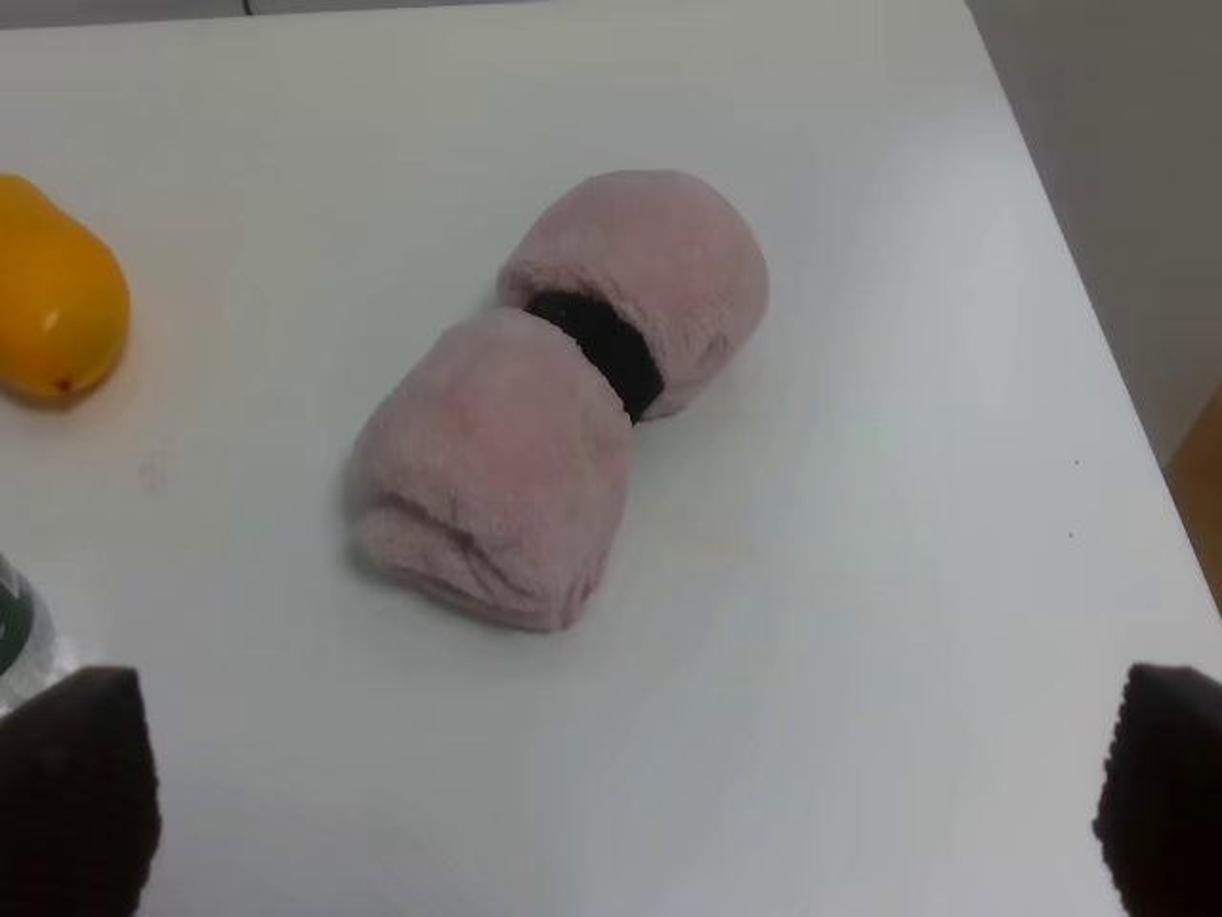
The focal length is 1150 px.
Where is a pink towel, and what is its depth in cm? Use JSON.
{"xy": [489, 467], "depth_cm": 35.5}
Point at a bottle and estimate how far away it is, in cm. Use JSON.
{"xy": [41, 669], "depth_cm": 38.5}
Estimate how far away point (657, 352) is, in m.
0.409
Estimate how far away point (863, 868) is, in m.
0.353
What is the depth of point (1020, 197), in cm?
52.2
